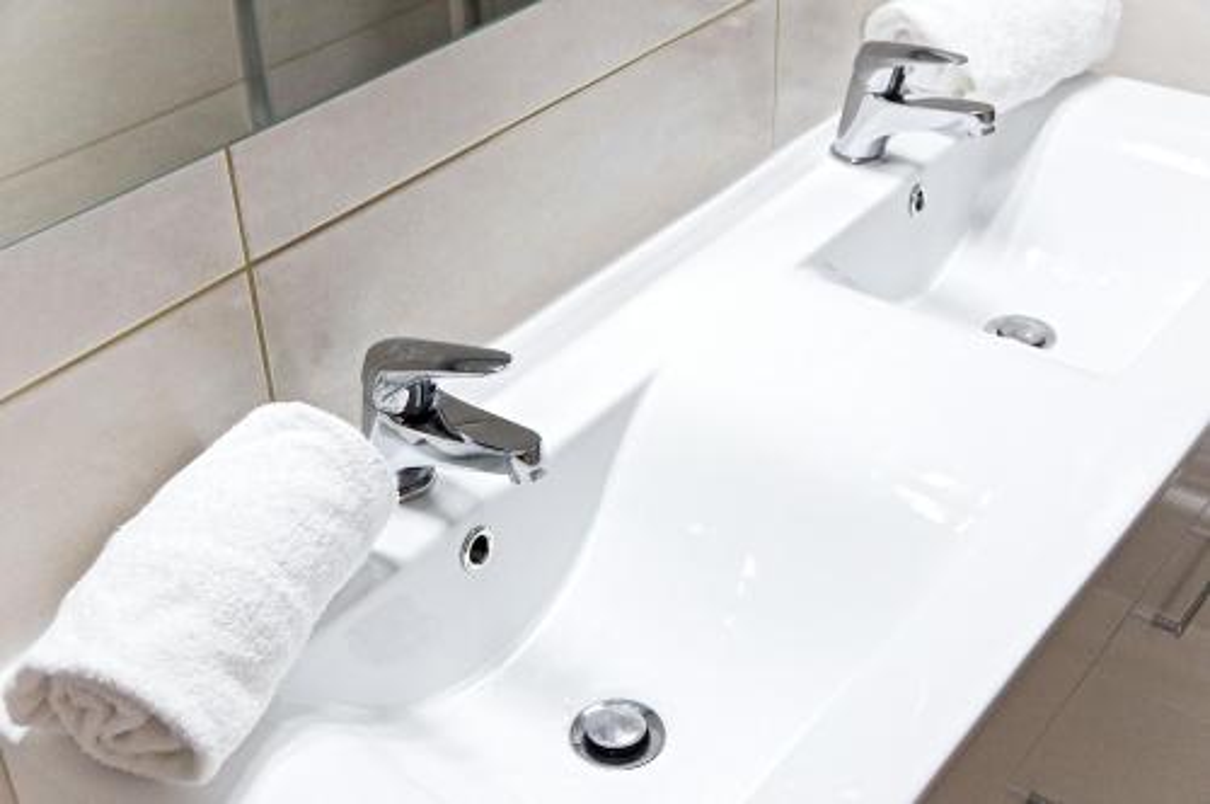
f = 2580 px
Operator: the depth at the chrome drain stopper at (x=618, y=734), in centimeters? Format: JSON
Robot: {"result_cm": 176.6}
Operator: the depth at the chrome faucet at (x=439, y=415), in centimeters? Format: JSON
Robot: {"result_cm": 171.6}
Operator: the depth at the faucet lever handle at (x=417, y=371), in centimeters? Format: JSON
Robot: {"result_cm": 167.1}
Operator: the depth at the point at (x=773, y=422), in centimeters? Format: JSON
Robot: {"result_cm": 186.7}
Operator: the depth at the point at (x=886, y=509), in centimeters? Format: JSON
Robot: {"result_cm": 180.3}
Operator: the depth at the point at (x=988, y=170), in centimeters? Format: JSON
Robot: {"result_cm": 232.5}
